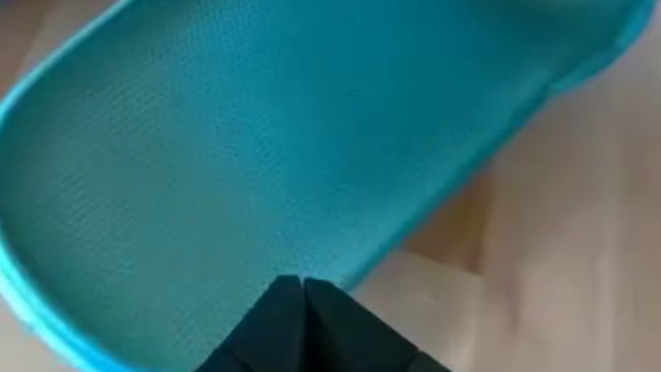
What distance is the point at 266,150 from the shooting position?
0.453 ft

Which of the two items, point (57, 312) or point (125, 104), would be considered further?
point (125, 104)

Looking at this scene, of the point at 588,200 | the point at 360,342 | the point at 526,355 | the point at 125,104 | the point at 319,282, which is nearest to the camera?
the point at 360,342

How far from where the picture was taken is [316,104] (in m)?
0.148

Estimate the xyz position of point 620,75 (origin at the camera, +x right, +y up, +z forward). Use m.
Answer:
(0.099, 0.038, 0.212)

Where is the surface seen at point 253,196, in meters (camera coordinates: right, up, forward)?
(-0.018, -0.003, 0.133)

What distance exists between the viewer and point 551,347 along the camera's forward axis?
0.541ft

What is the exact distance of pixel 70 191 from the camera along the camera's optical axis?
4.50 inches

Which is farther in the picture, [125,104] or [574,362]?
[574,362]

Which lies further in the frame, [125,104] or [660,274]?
[660,274]

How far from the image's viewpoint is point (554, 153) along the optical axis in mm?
189

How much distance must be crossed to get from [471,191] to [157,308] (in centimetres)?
9.8

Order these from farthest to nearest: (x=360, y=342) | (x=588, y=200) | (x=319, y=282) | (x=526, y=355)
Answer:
(x=588, y=200) → (x=526, y=355) → (x=319, y=282) → (x=360, y=342)

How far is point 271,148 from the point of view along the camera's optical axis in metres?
0.139

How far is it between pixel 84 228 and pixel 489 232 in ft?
0.363

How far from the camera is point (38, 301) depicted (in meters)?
0.103

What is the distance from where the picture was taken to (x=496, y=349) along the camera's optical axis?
0.158 meters

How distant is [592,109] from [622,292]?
0.060m

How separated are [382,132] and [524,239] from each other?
0.182 feet

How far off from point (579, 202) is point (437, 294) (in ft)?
0.198

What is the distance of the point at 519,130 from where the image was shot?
187mm

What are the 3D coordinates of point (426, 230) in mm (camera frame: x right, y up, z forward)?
(26, -12, 162)
